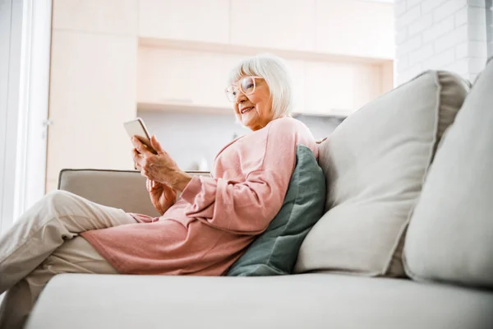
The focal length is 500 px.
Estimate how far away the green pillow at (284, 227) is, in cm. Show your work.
Edge pixels: (311, 149), (239, 276)
Real size ~ 35.4 cm
Apparent size = sqrt((311 - 239)**2 + (276 - 149)**2) = 146 px
Depth = focal length * real size / apparent size = 500 * 35.4 / 146 = 121.2 cm
